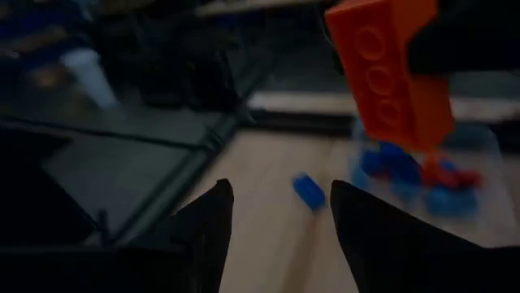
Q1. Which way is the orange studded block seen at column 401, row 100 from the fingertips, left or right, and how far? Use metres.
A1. Around 0.044 metres right.

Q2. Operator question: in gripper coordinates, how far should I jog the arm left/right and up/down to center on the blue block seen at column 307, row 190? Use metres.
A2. It's 0.069 metres right and 0.170 metres down in the gripper's frame.

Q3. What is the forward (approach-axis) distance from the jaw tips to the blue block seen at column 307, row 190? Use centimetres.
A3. Close to 31.2 centimetres.

